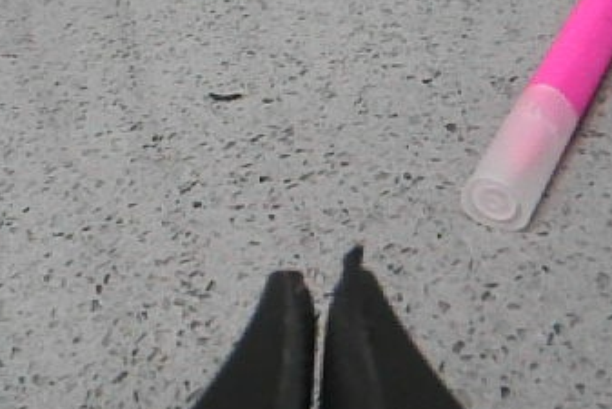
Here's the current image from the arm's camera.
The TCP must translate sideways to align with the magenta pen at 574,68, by 6.5 cm to the right.
